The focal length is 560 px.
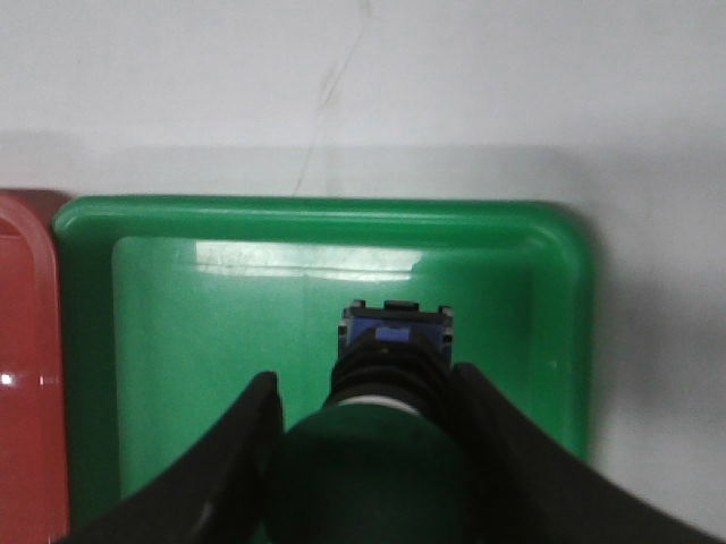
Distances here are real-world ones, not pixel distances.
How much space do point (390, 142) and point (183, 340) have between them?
0.481 feet

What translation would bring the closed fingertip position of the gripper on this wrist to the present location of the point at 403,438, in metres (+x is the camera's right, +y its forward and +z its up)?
(0.004, -0.029, 0.004)

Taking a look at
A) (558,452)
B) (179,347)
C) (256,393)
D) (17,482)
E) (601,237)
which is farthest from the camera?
(17,482)

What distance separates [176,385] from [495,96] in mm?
213

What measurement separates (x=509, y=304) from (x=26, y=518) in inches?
11.44

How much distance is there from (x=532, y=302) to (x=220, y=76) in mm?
184

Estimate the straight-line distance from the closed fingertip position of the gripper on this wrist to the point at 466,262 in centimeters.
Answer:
15.3

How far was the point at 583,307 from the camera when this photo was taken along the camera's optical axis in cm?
22.9

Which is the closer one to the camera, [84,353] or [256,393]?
[256,393]

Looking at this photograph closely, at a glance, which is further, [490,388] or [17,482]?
[17,482]

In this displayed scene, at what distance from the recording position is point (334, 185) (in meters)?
0.267

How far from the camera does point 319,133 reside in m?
0.267

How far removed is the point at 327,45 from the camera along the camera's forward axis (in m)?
0.264

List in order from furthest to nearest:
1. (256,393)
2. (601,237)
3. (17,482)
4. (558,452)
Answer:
(17,482)
(601,237)
(256,393)
(558,452)

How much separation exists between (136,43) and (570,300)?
0.792 ft

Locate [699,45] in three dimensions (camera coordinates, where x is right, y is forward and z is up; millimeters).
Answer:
(141, 233, 88)

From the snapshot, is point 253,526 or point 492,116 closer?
point 253,526

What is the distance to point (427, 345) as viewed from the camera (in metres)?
0.126

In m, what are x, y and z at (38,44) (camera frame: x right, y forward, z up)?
(-0.169, 0.296, 0.113)

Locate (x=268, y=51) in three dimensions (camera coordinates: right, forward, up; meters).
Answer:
(-0.044, 0.270, 0.100)

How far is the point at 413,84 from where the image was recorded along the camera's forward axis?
256 mm

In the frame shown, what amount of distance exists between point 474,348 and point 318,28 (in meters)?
0.167

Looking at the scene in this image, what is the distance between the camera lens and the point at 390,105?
25.9cm

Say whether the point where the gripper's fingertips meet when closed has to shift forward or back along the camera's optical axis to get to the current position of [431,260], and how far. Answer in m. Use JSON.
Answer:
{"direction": "forward", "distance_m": 0.146}

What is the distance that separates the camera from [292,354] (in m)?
0.281

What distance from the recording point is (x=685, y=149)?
23.7cm

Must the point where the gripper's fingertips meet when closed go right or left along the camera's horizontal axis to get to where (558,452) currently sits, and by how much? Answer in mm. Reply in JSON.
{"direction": "right", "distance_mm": 25}
